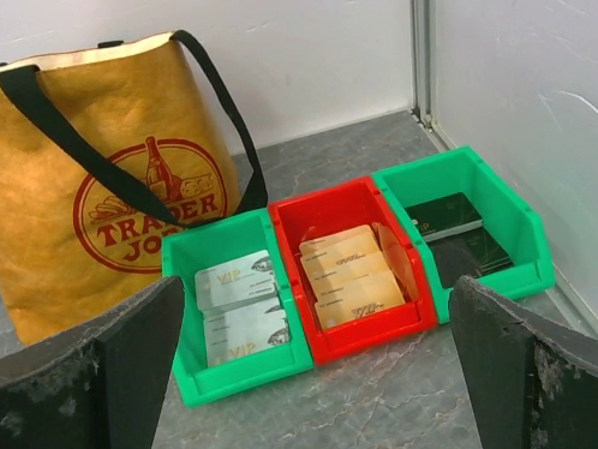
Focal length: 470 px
### Tell me if pixel (364, 215) is farther away than pixel (582, 73). Format: JSON
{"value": true}

### need distance pixel (96, 275) to pixel (364, 215)
Measure in inches. A rough figure will do. Format: JSON
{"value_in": 12}

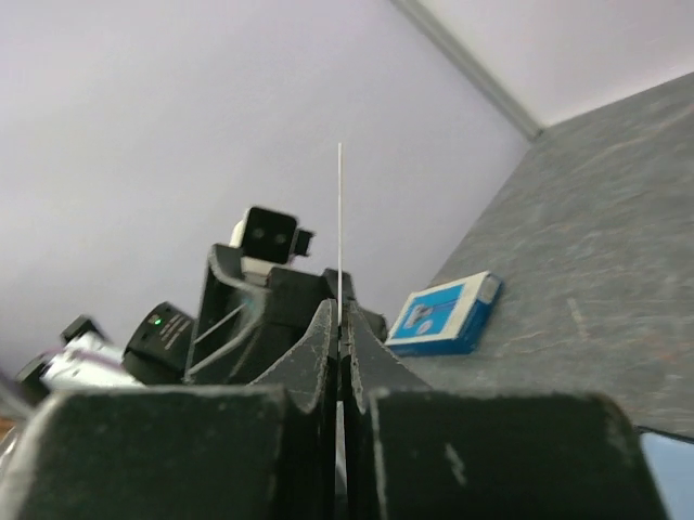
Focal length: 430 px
### Tell me if pixel (461, 249) is farther away than pixel (676, 291). Format: JSON
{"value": true}

### need distance pixel (676, 291) to pixel (281, 74)
Measure in inches. A rough figure will do. Format: JSON
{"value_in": 28}

